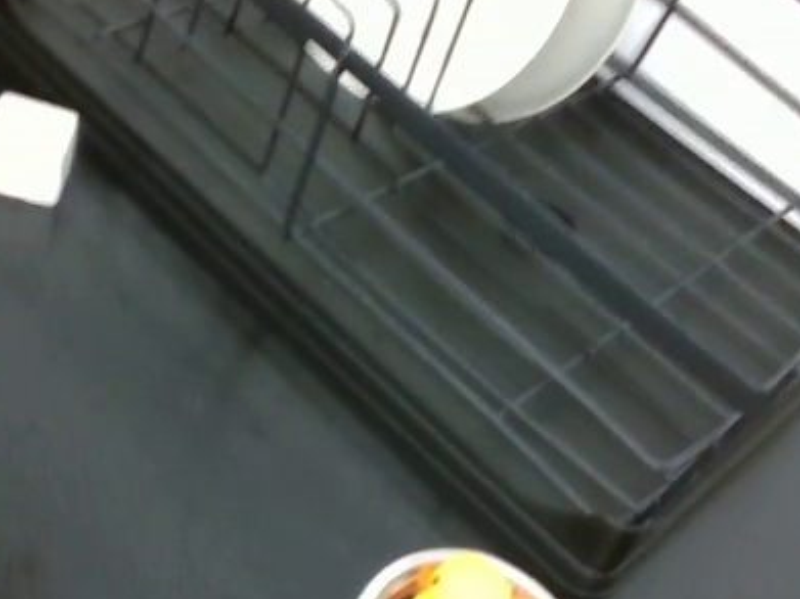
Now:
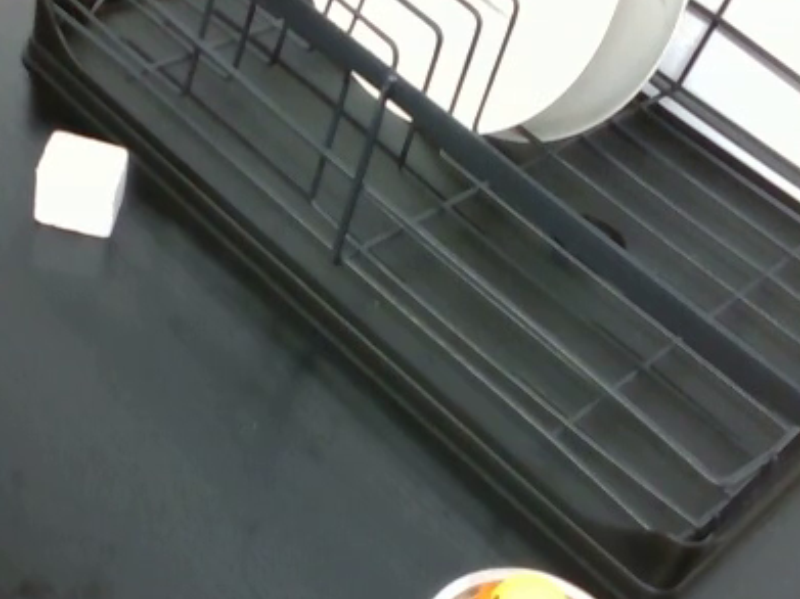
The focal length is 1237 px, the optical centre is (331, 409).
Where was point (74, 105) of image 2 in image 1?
[24, 68]
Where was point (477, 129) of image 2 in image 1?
[432, 107]
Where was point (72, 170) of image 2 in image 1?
[20, 134]
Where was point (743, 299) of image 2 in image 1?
[689, 285]
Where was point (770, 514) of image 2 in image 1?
[710, 500]
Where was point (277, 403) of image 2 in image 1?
[222, 379]
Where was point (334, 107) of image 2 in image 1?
[288, 79]
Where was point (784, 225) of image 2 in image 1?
[734, 212]
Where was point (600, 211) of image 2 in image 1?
[553, 193]
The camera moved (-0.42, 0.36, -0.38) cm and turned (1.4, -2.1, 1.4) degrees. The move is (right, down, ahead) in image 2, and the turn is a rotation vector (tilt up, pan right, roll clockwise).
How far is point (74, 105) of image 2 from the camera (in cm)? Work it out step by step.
Match in image 1: (24, 68)
Lens distortion: small
Corrected for the turn = (24, 68) rotated by (-1.4, 2.1, -1.4) degrees = (66, 110)
Shift in x = 66 - 74 = -8 px, too small to triangulate
Estimated depth: about 62.8 cm
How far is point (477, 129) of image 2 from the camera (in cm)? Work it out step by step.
Match in image 1: (432, 107)
Lens distortion: small
Corrected for the turn = (432, 107) rotated by (-1.4, 2.1, -1.4) degrees = (470, 135)
Shift in x = 470 - 477 = -7 px, too small to triangulate
Estimated depth: about 68.4 cm
